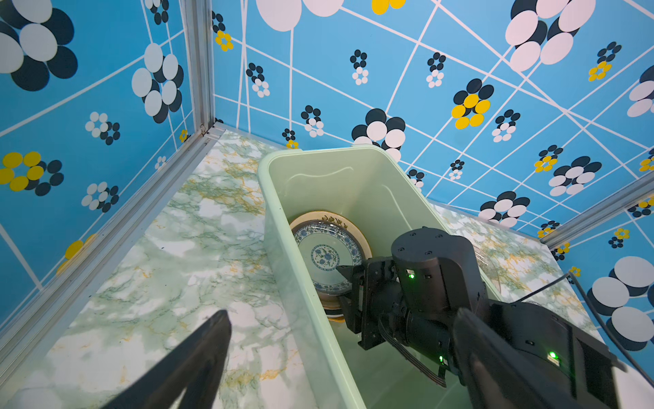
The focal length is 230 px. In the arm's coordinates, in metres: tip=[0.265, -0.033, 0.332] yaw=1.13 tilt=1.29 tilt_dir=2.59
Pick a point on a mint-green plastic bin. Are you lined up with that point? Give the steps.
Mint-green plastic bin: at (351, 182)
Going straight down, the gripper lands at: (252, 404)
Offset right in the picture ≈ 0.102 m
Offset up in the picture ≈ 0.313 m
Picture right, in the arm's axes = (cos(yaw), sin(yaw)) = (cos(1.13), sin(1.13)) = (0.427, 0.904)
Picture up, in the arm's axes = (-sin(yaw), cos(yaw)) = (-0.904, 0.427)
Move = offset right * picture right + offset up * picture up = 0.102 * (0.427, 0.904) + 0.313 * (-0.904, 0.427) = (-0.239, 0.226) m
Target = tip + move = (0.265, -0.033) + (-0.239, 0.226) = (0.026, 0.193) m
Distance to move = sqrt((-0.239)^2 + 0.226^2) = 0.329 m
Lined up (within 0.02 m)? 0.329 >= 0.02, so no
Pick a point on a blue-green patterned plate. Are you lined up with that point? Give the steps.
Blue-green patterned plate: at (328, 246)
Going straight down, the gripper lands at: (252, 404)
Offset right in the picture ≈ 0.083 m
Offset up in the picture ≈ 0.216 m
Picture right, in the arm's axes = (cos(yaw), sin(yaw)) = (cos(1.13), sin(1.13)) = (0.427, 0.904)
Picture up, in the arm's axes = (-sin(yaw), cos(yaw)) = (-0.904, 0.427)
Move = offset right * picture right + offset up * picture up = 0.083 * (0.427, 0.904) + 0.216 * (-0.904, 0.427) = (-0.160, 0.167) m
Target = tip + move = (0.265, -0.033) + (-0.160, 0.167) = (0.105, 0.134) m
Distance to move = sqrt((-0.160)^2 + 0.167^2) = 0.231 m
Lined up (within 0.02 m)? 0.231 >= 0.02, so no
